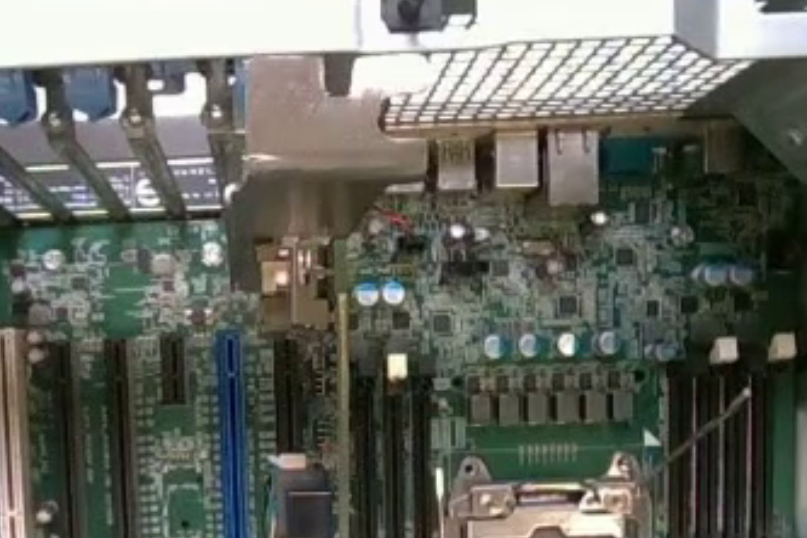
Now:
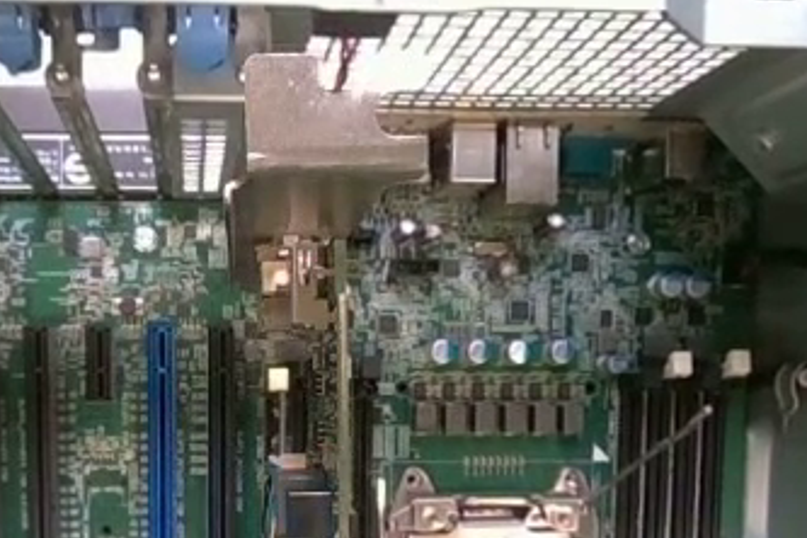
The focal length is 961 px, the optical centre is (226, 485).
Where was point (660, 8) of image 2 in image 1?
[670, 32]
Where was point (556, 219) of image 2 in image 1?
[599, 217]
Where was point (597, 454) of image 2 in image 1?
[648, 439]
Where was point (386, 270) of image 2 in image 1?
[438, 272]
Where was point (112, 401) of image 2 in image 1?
[186, 404]
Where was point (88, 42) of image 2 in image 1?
[157, 87]
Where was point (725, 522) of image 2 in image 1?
[778, 500]
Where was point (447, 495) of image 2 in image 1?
[503, 482]
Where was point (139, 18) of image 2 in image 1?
[201, 65]
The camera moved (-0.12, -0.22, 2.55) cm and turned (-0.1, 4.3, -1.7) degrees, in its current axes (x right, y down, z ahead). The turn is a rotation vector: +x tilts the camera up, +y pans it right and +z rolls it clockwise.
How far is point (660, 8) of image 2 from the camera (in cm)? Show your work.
In image 1: (670, 32)
Lens distortion: small
With the camera's turn undone = (670, 32) rotated by (0.1, -4.3, 1.7) degrees = (598, 56)
Disparity in x = 598 − 660 = -62 px
Pixels from centre = 598 − 226 = 372 px
Depth = (focal length × move right − pixels from centre × move ahead) ÷ disparity = (961 × (-0.12) − 372 × 2.55) ÷ (-62) = (-115.32 − 948.6) ÷ (-62) = -1063.92 ÷ (-62) = 17.2 cm
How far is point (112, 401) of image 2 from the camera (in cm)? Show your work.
In image 1: (186, 404)
Lens distortion: small
With the camera's turn undone = (186, 404) rotated by (0.1, -4.3, 1.7) degrees = (116, 400)
Disparity in x = 116 − 112 = 4 px, too small to triangulate
Depth by eye ≈ 32.6 cm
